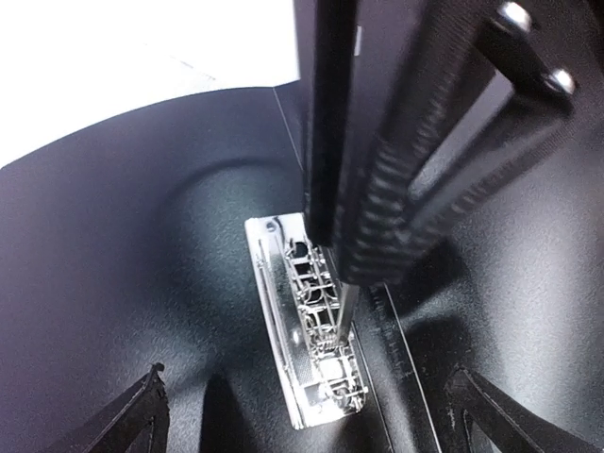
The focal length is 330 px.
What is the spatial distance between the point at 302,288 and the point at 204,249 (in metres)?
0.06

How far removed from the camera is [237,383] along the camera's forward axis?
0.14m

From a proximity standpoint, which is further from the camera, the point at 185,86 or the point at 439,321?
the point at 185,86

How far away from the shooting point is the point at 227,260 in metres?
0.16

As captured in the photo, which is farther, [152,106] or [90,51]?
[90,51]

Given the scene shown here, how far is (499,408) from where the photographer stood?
6.5cm

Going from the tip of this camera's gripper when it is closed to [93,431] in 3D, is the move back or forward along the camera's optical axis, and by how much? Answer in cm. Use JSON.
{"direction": "back", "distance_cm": 3.6}

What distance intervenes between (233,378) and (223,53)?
25.7 cm

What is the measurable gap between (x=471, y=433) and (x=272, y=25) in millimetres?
330

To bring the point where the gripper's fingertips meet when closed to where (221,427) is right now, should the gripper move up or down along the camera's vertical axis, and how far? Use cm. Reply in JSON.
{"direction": "down", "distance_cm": 3.6}

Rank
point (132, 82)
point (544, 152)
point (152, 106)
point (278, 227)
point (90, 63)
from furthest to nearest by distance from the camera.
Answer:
point (90, 63), point (132, 82), point (152, 106), point (278, 227), point (544, 152)

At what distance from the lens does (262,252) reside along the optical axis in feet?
0.54

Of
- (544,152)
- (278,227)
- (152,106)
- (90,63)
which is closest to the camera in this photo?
(544,152)

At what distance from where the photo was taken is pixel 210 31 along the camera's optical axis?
11.31 inches

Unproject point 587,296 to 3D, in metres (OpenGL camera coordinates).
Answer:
(0.156, -0.038, -0.134)

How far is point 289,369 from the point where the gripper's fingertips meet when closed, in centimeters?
4.5

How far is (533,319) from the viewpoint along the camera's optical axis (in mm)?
134

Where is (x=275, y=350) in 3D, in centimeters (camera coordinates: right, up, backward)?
(-1.2, -5.4, -14.1)

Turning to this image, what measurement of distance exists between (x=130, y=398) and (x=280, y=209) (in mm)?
120

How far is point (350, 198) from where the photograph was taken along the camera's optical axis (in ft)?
0.23

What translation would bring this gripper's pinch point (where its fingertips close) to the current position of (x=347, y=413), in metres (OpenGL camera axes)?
(0.018, -0.028, -0.032)

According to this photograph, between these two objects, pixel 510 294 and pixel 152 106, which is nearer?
pixel 510 294

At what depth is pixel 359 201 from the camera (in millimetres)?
68

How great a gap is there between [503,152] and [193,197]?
15.9 cm

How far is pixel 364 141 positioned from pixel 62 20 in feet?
1.78

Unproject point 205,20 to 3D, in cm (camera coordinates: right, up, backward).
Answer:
(-10.6, 22.5, -30.4)

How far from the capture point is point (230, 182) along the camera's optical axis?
0.19m
